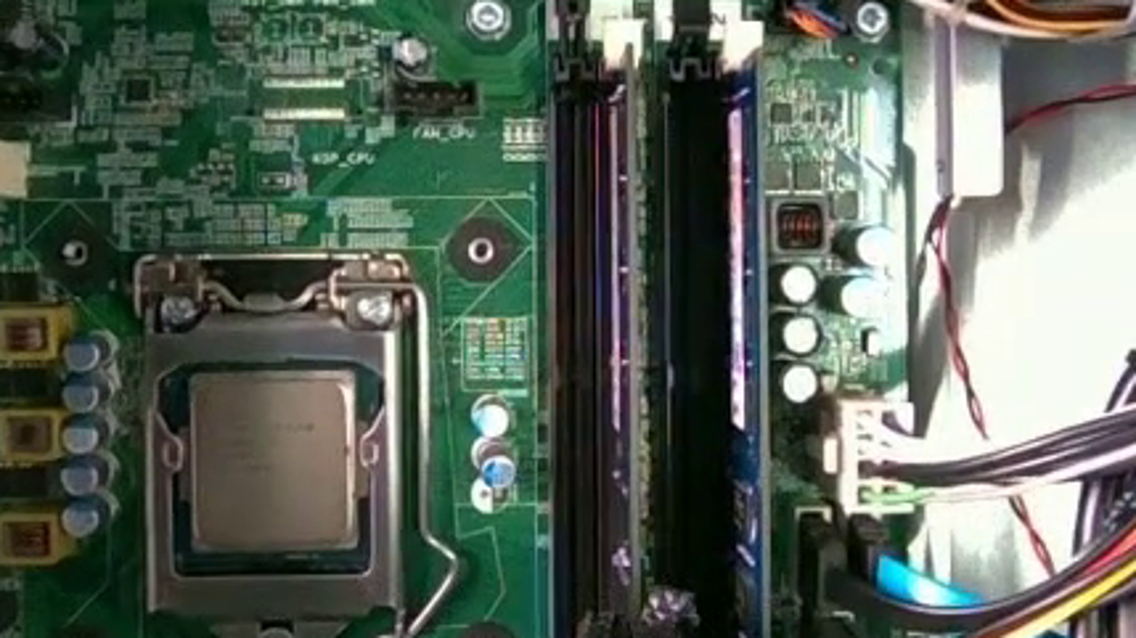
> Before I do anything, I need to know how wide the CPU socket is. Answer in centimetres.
4.6 centimeters
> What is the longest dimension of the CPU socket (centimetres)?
6.6 centimeters
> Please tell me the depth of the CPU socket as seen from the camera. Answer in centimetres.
19.1 centimeters
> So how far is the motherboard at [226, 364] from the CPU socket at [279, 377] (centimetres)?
1.0 centimeters
